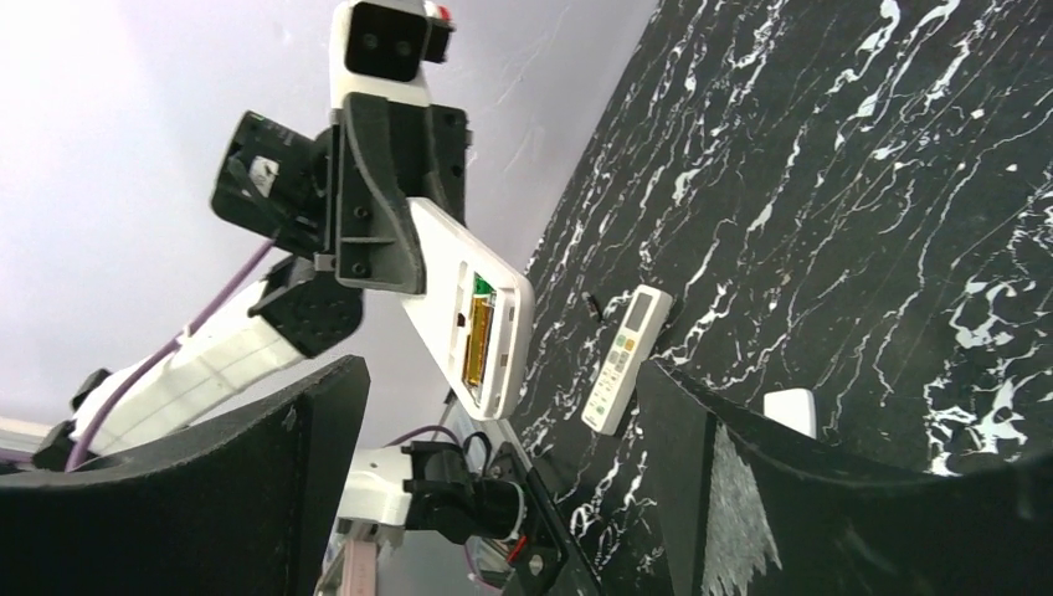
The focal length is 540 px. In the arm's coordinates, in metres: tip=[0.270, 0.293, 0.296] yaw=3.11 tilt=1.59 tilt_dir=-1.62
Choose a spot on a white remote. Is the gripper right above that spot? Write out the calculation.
White remote: pixel (652, 303)
Where the gripper would land: (979, 540)
Error right in the picture: about -0.147 m
Error up in the picture: about 0.254 m
Picture right, in the arm's axes = (cos(yaw), sin(yaw)) = (cos(3.11), sin(3.11)) = (-1.000, 0.032)
Picture up, in the arm's axes = (-sin(yaw), cos(yaw)) = (-0.032, -1.000)
Move = error right * picture right + error up * picture up = -0.147 * (-1.000, 0.032) + 0.254 * (-0.032, -1.000) = (0.139, -0.259) m
New position = tip + move = (0.270, 0.293) + (0.139, -0.259) = (0.409, 0.034) m
Length of the move = sqrt(0.139^2 + (-0.259)^2) = 0.294 m
Lined up (within 0.02 m)? 0.294 >= 0.02, so no
